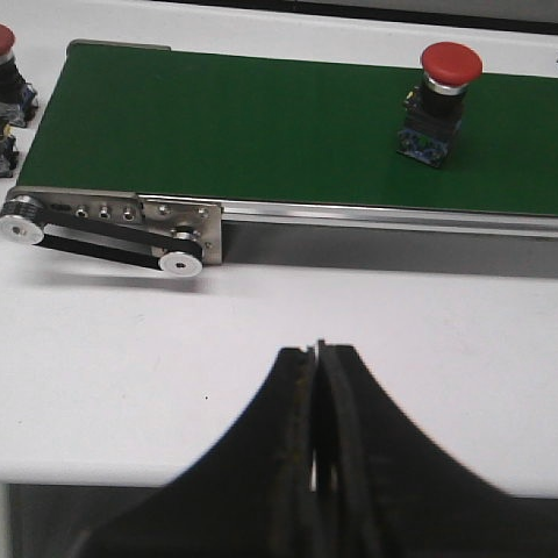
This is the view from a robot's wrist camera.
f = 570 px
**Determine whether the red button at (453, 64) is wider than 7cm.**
no

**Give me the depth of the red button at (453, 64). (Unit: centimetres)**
35.4

